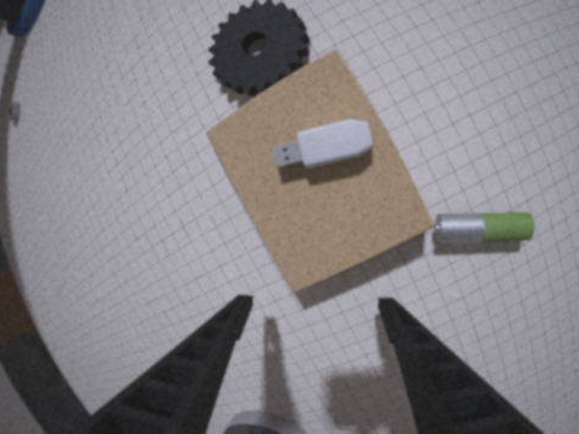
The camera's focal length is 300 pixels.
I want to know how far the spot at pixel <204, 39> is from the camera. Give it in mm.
152 mm
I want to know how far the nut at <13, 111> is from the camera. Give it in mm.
214 mm
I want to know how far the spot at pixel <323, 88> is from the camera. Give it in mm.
116 mm
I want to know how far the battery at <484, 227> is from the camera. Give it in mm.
115 mm
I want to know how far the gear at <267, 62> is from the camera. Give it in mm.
134 mm
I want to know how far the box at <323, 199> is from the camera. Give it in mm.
124 mm
